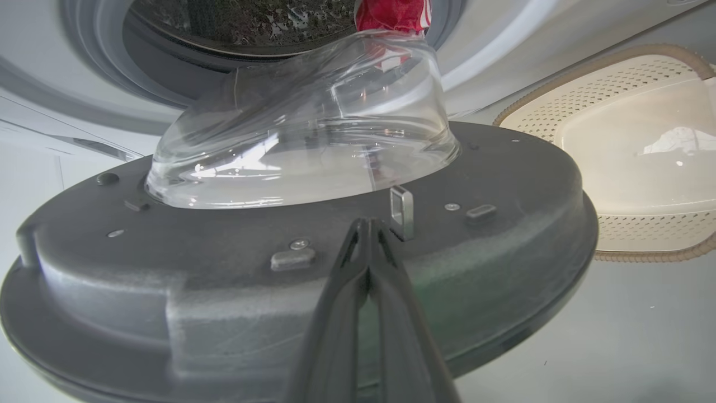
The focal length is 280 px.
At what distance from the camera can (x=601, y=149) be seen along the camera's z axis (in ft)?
1.28

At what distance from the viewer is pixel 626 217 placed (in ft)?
1.22

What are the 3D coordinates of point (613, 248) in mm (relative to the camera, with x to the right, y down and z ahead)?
(367, 44, 379)

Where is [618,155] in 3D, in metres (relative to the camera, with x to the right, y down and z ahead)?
(0.367, -0.088, 0.372)

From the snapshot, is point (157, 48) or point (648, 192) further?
point (648, 192)

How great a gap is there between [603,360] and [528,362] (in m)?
0.15

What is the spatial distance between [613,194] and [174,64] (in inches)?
23.45

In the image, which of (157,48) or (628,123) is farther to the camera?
(628,123)

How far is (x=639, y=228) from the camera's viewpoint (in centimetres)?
35.5

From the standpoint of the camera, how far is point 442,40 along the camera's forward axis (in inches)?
9.72

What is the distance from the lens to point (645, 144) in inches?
13.41

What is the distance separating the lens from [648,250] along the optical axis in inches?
13.50

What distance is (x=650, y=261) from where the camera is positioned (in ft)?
1.09

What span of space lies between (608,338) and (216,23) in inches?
28.20

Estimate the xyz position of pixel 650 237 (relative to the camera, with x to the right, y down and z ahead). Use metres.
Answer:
(0.386, 0.026, 0.343)

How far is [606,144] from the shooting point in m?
0.38

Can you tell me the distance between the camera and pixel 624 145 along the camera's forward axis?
36.2cm

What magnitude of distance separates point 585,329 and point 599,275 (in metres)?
0.10

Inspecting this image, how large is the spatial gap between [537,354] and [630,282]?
232 millimetres

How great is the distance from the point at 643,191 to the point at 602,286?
0.15m
